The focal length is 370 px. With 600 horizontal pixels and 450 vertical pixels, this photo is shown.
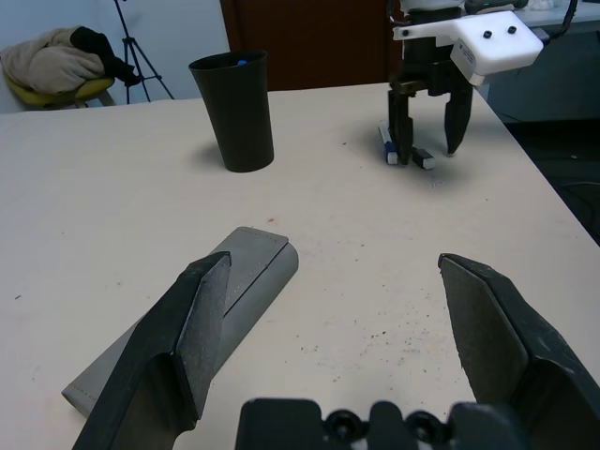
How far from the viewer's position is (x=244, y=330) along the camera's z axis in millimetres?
227

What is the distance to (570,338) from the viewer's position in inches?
7.77

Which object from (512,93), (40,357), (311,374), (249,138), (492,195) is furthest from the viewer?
(512,93)

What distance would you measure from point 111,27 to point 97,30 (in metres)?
0.097

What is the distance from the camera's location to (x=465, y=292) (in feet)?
0.329

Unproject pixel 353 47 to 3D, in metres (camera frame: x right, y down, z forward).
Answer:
(0.216, -0.709, 1.467)

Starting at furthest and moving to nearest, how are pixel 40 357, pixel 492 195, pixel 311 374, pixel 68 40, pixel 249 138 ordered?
pixel 68 40, pixel 249 138, pixel 492 195, pixel 40 357, pixel 311 374

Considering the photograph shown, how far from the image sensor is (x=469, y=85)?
0.314 metres

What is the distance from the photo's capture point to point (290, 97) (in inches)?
24.87

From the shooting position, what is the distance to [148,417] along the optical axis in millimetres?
70

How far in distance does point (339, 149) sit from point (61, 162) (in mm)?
395

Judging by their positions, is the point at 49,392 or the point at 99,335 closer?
the point at 49,392

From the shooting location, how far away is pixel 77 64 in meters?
1.389

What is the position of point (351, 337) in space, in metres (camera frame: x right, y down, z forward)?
(0.030, 0.066, 0.218)

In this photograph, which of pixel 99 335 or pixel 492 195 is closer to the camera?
pixel 99 335

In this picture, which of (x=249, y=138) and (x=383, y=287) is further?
(x=249, y=138)

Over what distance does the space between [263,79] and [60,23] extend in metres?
1.927

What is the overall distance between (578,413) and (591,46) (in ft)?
7.494

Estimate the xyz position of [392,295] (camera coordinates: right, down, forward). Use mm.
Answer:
(60, 46, 240)

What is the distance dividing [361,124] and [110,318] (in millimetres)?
374

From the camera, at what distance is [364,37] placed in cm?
144.0

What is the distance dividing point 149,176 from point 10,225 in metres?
0.150

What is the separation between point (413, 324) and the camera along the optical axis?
21.9 cm
